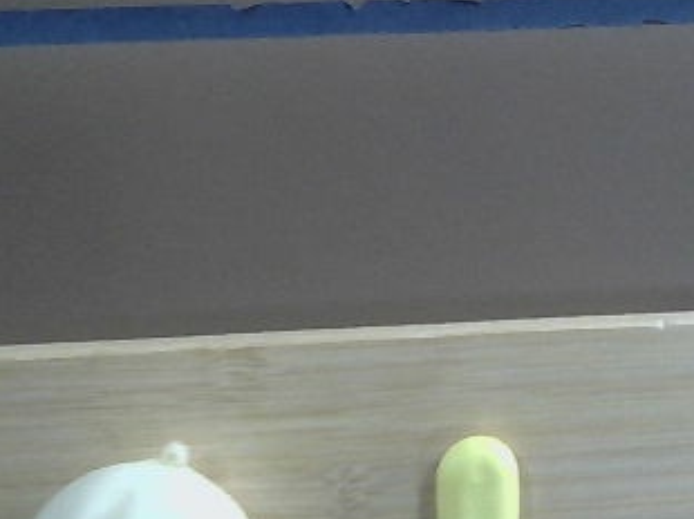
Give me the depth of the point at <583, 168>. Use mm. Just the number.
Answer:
298
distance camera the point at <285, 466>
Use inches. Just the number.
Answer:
11.0
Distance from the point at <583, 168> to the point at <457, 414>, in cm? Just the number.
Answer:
8.0
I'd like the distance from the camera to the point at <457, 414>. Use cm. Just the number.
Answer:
28.3
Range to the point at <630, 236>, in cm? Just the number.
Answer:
29.9
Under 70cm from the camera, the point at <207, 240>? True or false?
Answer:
true
